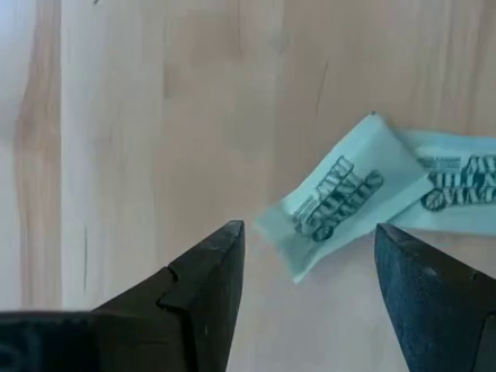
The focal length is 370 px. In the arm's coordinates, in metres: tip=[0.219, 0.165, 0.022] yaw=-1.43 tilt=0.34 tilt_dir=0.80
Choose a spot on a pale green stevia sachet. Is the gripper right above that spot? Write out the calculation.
Pale green stevia sachet: at (368, 180)
Where the gripper would land: (324, 226)
Offset right in the image ≈ 0.016 m
Offset up in the image ≈ 0.017 m
Image right, in the arm's axes = (cos(yaw), sin(yaw)) = (cos(-1.43), sin(-1.43)) = (0.140, -0.990)
Image up, in the arm's axes = (-sin(yaw), cos(yaw)) = (0.990, 0.140)
Move = offset right × image right + offset up × image up = 0.016 × (0.140, -0.990) + 0.017 × (0.990, 0.140) = (0.019, -0.013) m
Target = tip + move = (0.219, 0.165) + (0.019, -0.013) = (0.238, 0.152) m
Length of the move = √(0.019² + (-0.013)²) = 0.023 m
Lined up (within 0.02 m)? 0.023 ≥ 0.02, so no
